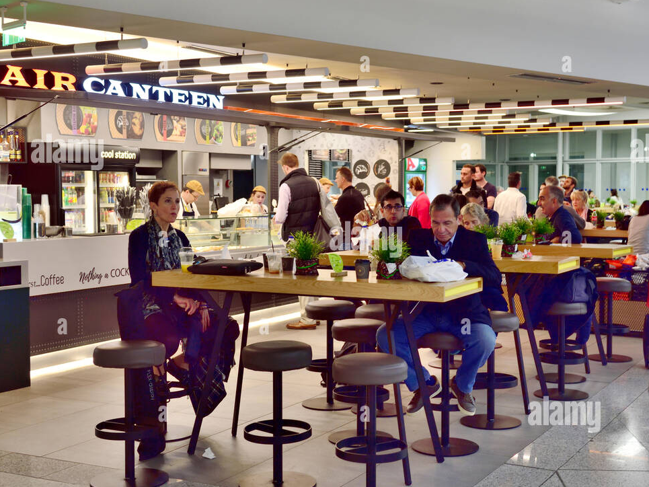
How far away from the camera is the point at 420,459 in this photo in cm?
457

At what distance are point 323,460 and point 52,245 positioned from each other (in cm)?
377

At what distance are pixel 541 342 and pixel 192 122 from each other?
6480mm

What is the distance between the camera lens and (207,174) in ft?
40.6

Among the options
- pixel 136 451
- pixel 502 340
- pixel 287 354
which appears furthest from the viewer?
pixel 502 340

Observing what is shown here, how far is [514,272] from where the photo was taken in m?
5.66

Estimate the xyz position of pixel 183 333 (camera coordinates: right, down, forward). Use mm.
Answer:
(-833, 538, 4830)

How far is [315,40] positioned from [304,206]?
2.14 m

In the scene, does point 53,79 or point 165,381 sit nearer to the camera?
point 165,381

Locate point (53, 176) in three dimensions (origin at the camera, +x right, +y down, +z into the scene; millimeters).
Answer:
(-3034, -746, 9262)

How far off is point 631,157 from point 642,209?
15.7 meters

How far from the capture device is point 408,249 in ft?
15.2

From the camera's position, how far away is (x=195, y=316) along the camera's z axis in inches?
190

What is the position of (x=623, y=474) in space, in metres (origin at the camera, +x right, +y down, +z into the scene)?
(1.61, 1.24, 4.22)

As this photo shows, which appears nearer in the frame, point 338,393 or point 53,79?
point 338,393

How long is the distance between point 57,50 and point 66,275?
1.96 metres

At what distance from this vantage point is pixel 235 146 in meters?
12.8

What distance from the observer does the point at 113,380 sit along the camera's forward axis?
6707 mm

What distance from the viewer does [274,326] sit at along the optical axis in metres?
9.17

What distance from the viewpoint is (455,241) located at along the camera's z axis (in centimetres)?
498

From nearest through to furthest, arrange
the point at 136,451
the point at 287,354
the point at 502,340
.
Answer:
the point at 287,354 < the point at 136,451 < the point at 502,340

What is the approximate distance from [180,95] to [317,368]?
6.77 meters

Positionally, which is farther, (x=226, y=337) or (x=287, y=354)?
(x=226, y=337)
